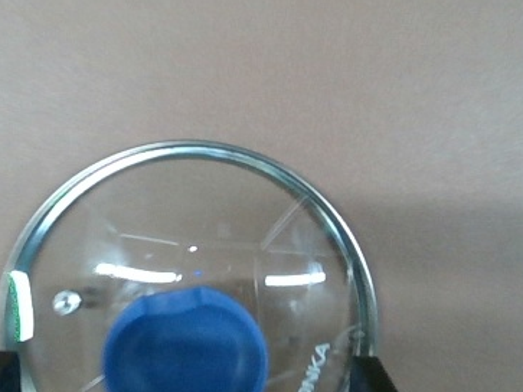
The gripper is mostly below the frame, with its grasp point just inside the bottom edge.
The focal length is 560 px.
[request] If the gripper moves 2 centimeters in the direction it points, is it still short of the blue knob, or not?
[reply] yes
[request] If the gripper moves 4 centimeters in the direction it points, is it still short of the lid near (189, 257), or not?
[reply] yes
